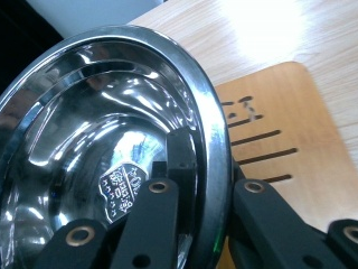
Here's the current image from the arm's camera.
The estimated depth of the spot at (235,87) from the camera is 7.5 inches.
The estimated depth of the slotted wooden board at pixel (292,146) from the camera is 5.7 inches.
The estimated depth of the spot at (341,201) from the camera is 4.7 inches.
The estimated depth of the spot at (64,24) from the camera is 57.8 inches.
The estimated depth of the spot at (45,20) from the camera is 55.8 inches.
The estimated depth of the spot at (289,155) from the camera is 5.6 inches.
